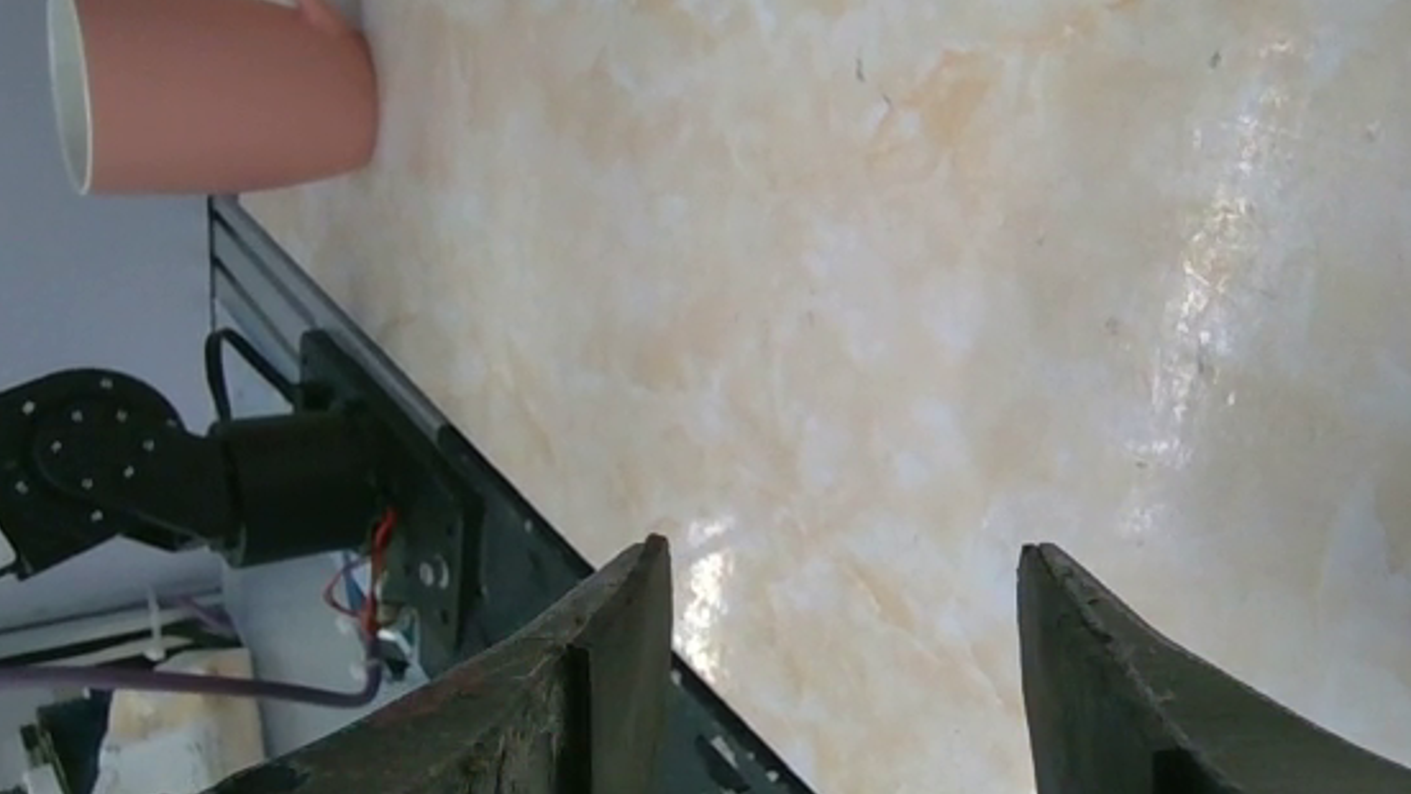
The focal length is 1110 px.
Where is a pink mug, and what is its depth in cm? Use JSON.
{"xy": [213, 83], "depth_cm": 40.8}
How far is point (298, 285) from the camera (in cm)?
56.7
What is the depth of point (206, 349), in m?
0.68
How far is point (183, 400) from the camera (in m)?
0.72
